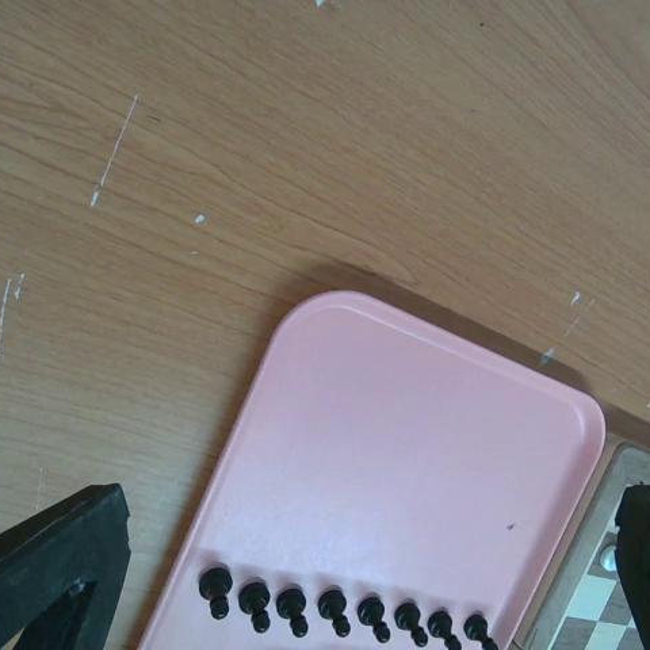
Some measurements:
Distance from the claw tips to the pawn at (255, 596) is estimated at 8.0in.
